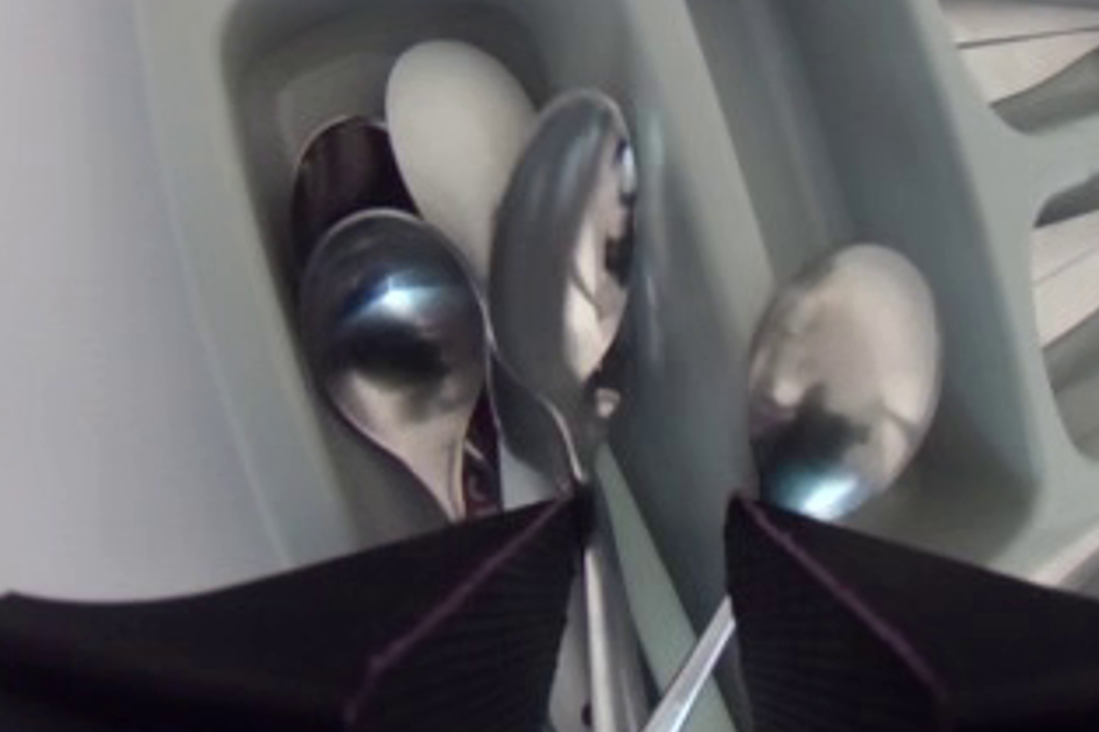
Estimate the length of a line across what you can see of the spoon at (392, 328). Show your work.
True size ≈ 3.4 cm
Edge pixels: (392, 211), (392, 457)
Size in the image = 457 − 211 = 246 px
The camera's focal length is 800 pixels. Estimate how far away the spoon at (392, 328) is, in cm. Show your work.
Distance from the camera = focal length × true size ÷ size in the image = 800 × 3.4 ÷ 246 = 11.1 cm
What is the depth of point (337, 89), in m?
0.121
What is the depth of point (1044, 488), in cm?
12.7
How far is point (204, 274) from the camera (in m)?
0.089
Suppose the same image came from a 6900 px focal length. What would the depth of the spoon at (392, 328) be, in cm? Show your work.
Distance from the camera = focal length × true size ÷ size in the image = 6900 × 3.4 ÷ 246 = 95.4 cm
